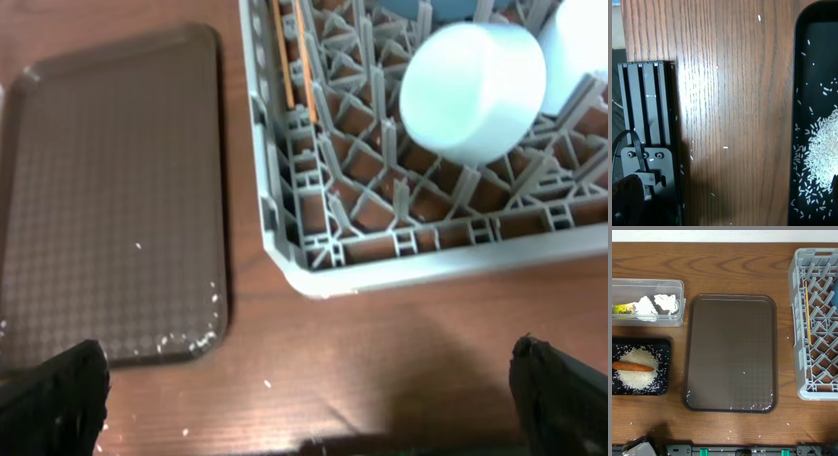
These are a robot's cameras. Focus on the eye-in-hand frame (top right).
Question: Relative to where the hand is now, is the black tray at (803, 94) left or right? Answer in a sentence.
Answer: The side of the gripper that the black tray at (803, 94) is on is the right.

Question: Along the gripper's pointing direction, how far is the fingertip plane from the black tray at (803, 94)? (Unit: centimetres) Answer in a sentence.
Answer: The approach depth from the fingertips to the black tray at (803, 94) is about 15.7 cm.

